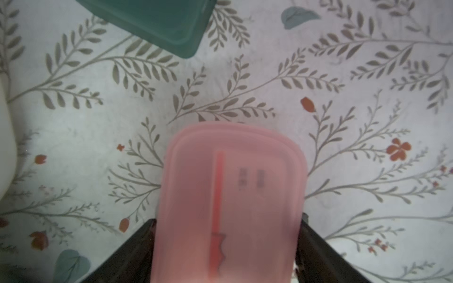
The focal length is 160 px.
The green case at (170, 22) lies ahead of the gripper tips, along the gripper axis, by 28 millimetres.
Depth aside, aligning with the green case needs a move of 27 millimetres left and 100 millimetres up.
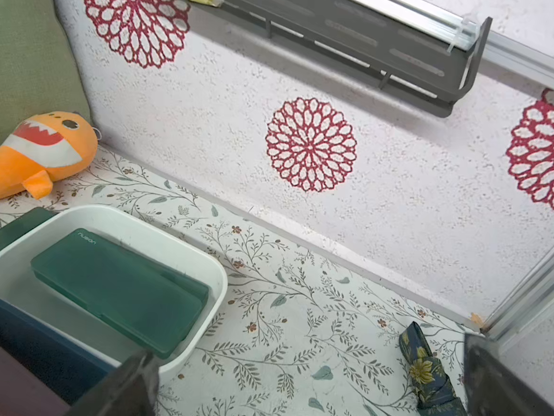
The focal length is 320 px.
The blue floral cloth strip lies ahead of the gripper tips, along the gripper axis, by 194 millimetres.
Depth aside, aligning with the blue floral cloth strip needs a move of 168 millimetres right and 339 millimetres down.
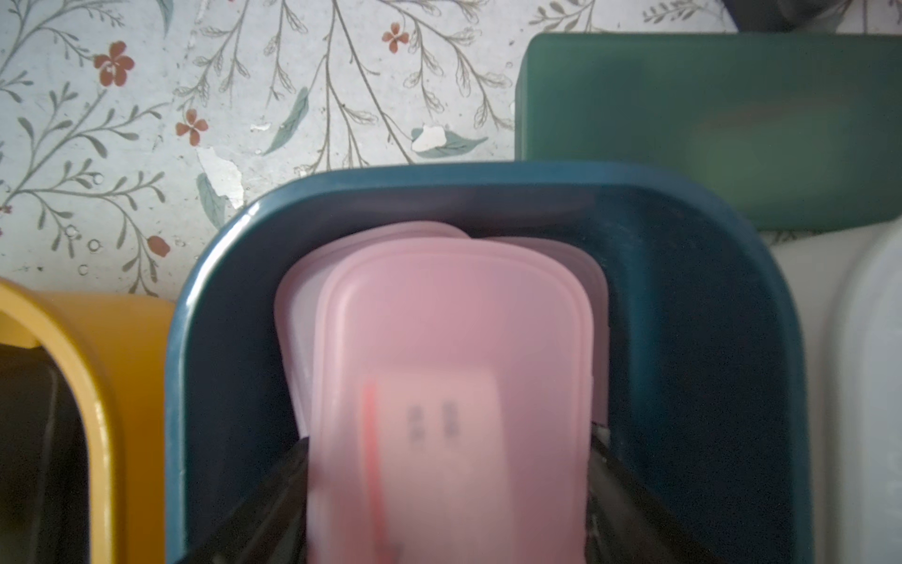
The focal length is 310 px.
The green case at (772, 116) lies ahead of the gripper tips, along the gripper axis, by 85 millimetres.
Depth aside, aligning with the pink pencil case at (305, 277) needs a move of 47 millimetres left and 42 millimetres up.
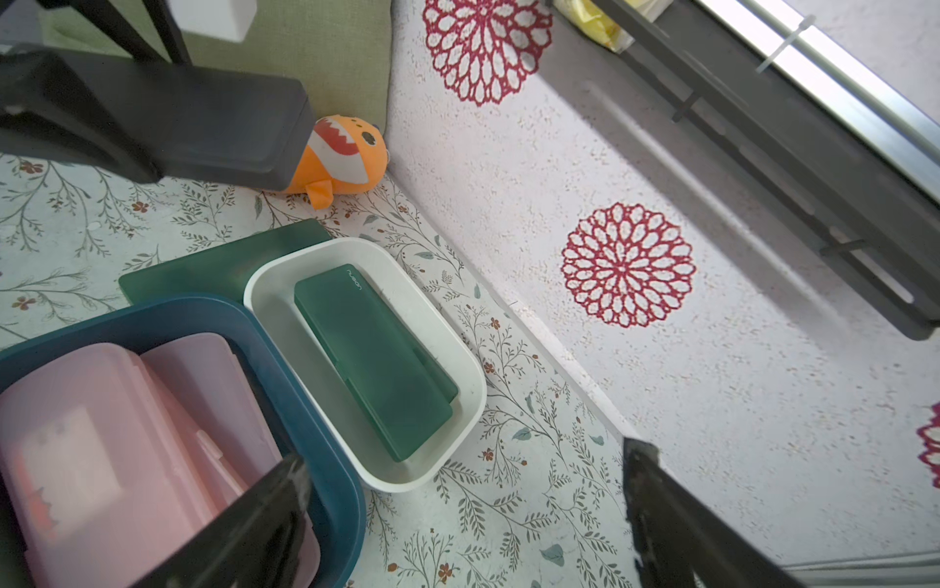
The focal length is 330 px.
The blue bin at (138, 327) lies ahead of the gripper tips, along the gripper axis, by 152 millimetres.
